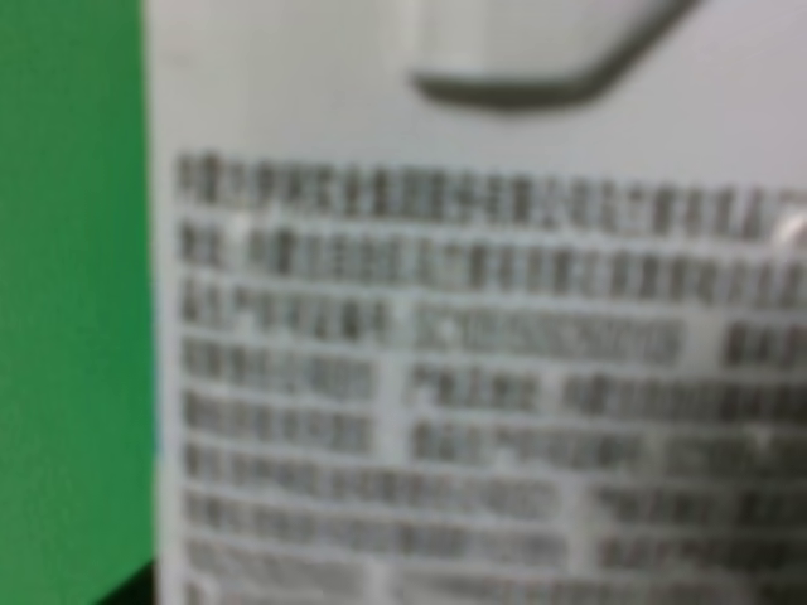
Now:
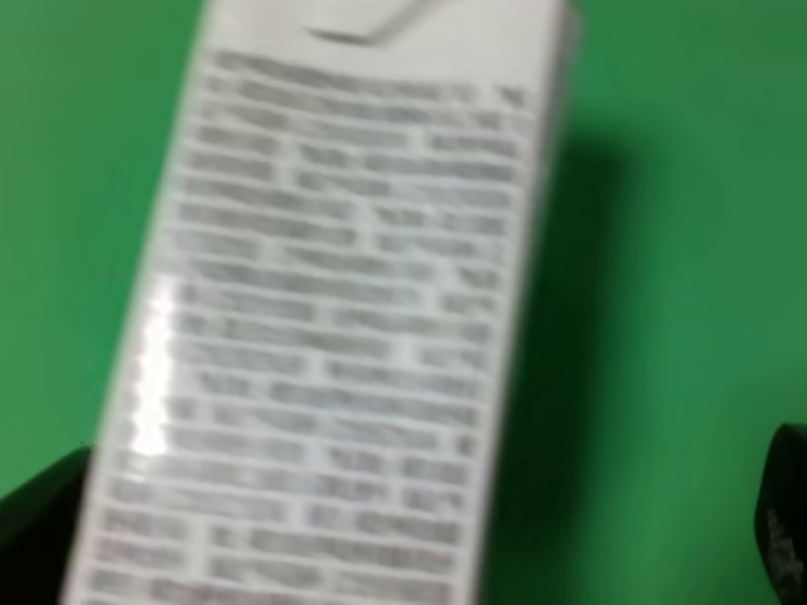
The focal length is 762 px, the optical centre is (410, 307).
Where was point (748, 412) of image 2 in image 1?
out of view
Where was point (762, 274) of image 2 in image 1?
out of view
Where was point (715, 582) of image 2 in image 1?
out of view
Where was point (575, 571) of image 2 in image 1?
out of view
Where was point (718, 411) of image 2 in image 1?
out of view
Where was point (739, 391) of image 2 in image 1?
out of view
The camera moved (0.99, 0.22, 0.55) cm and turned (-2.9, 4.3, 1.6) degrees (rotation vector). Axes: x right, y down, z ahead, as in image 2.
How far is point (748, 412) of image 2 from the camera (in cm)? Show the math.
Same point in image 1: out of view, so can't triangulate
Depth ~ 13.8 cm
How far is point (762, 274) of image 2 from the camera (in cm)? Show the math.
Same point in image 1: out of view, so can't triangulate
Depth ~ 14.2 cm
